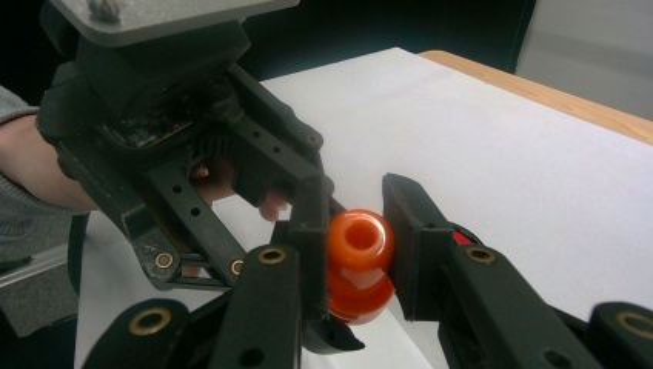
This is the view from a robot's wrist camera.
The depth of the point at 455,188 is 28.8cm.
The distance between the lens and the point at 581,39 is 133.3cm.
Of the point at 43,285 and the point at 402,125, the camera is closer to the point at 402,125.
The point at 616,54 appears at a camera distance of 126.8cm.
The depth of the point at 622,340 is 5.1cm.
